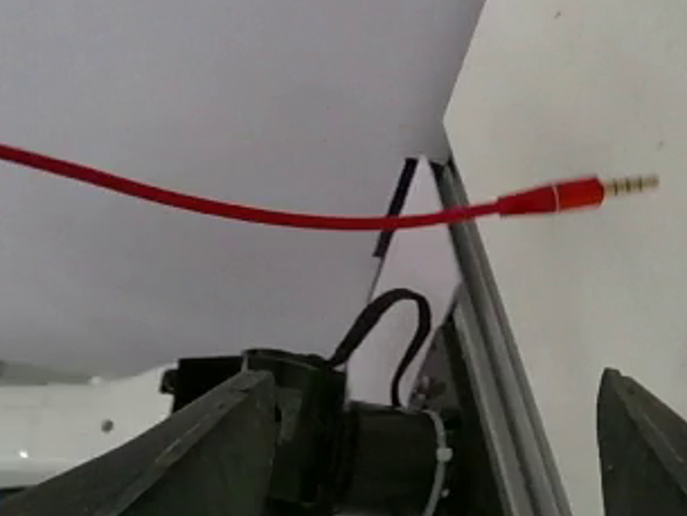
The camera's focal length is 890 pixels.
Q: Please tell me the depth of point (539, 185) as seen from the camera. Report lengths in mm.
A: 453
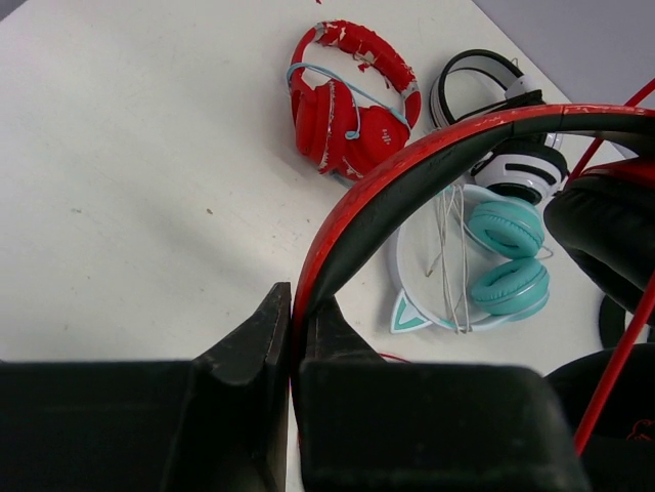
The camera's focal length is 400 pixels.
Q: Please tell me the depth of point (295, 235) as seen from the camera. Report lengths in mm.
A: 439
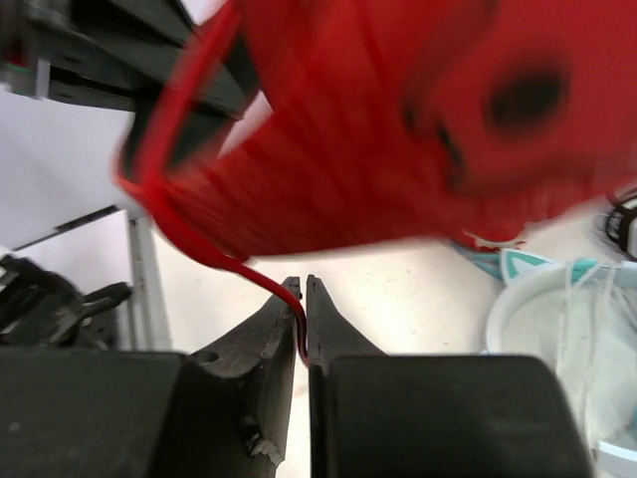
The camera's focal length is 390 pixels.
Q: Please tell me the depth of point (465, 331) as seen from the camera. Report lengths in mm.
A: 365
